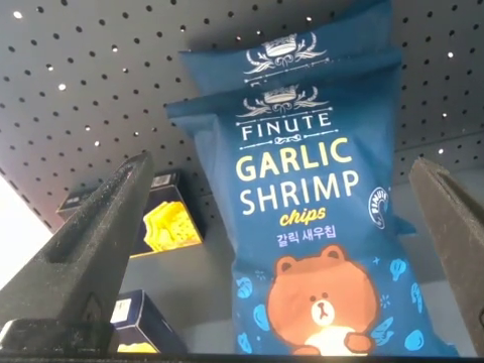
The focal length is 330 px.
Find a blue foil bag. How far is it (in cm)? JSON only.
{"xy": [228, 70], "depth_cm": 30.2}
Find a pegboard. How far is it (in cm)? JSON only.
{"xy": [59, 75], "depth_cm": 35.2}
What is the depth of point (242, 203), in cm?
25.8
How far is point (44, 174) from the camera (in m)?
0.432
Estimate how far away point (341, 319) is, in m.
0.249
